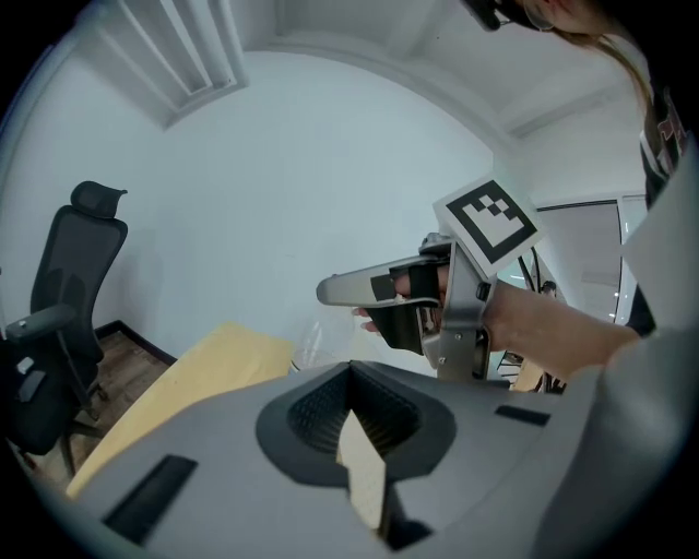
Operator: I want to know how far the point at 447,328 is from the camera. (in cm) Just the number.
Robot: 10.4
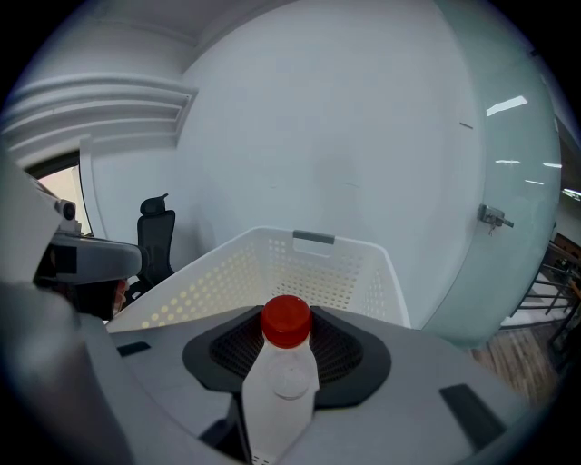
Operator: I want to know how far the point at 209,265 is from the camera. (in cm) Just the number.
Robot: 19.9
